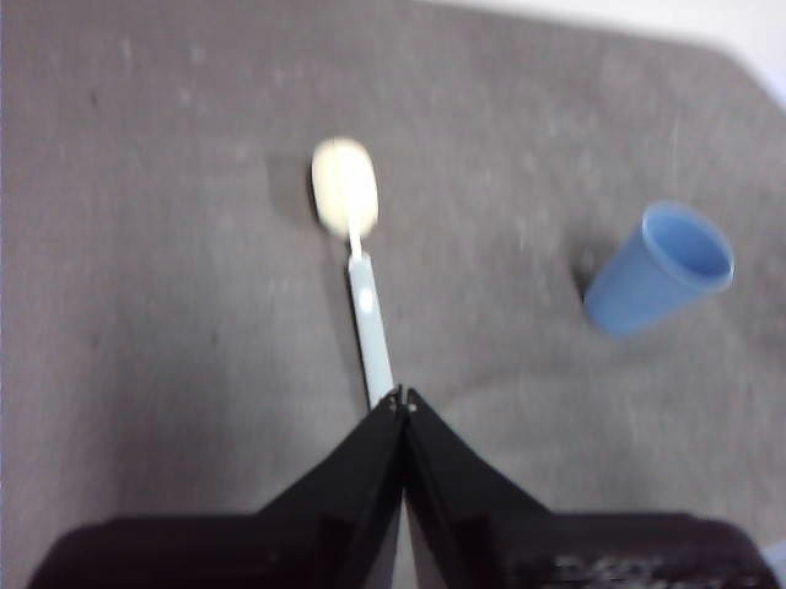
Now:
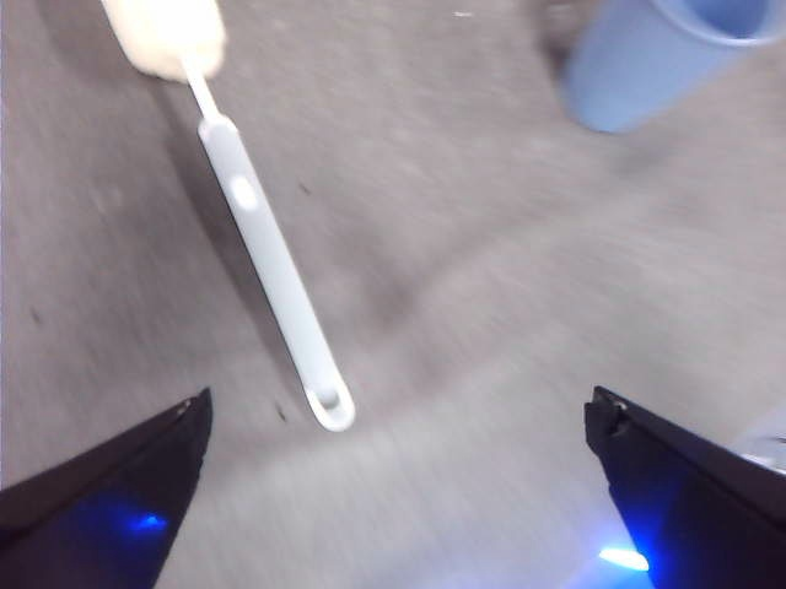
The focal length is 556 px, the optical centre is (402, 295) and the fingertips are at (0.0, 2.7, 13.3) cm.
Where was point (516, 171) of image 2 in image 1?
[544, 340]
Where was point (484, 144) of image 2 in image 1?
[525, 318]
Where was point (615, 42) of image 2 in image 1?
[622, 274]
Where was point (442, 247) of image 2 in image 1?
[484, 373]
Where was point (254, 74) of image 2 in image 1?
[385, 244]
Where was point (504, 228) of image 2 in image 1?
[530, 373]
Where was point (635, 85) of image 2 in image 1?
[633, 303]
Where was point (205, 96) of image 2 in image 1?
[357, 244]
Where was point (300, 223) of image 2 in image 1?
[394, 331]
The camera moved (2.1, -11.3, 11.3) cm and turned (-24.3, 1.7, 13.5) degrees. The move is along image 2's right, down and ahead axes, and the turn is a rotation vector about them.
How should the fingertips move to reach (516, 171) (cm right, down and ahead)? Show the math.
In image 1: (544, 340)
Lens distortion: small
Corrected for the turn = (544, 340) rotated by (24.3, -1.7, -13.5) degrees = (514, 63)
Parallax in y = 63 − 171 = -108 px
Pixels from centre = 63 − 295 = -232 px
Depth = (focal length × move down − pixels from centre × move ahead) / parallax = (556 × (-11.3) − (-232) × 11.3) / (-108) = (-6282.8 − (-2621.6)) / (-108) = -3661.2 / (-108) = 33.9 cm
Right of the camera = (x − centre x) × depth / focal length = (516 − 402) × 33.9 / 556 = 7.0 cm
Down from the camera = (y − centre y) × depth / focal length = (171 − 295) × 33.9 / 556 = -7.6 cm
Offset = (right, down, depth) − fingertips = (7.0, -7.6, 33.9) − (0.0, 2.7, 13.3) = (7.0, -10.3, 20.6) cm
Between the fingers? no
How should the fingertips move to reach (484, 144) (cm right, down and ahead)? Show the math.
In image 1: (525, 318)
Lens distortion: small
Corrected for the turn = (525, 318) rotated by (24.3, -1.7, -13.5) degrees = (490, 43)
Parallax in y = 43 − 144 = -101 px
Pixels from centre = 43 − 295 = -252 px
Depth = (focal length × move down − pixels from centre × move ahead) / parallax = (556 × (-11.3) − (-252) × 11.3) / (-101) = (-6282.8 − (-2847.6)) / (-101) = -3435.2 / (-101) = 34.0 cm
Right of the camera = (x − centre x) × depth / focal length = (484 − 402) × 34.0 / 556 = 5.0 cm
Down from the camera = (y − centre y) × depth / focal length = (144 − 295) × 34.0 / 556 = -9.2 cm
Offset = (right, down, depth) − fingertips = (5.0, -9.2, 34.0) − (0.0, 2.7, 13.3) = (5.0, -11.9, 20.7) cm
Between the fingers? no
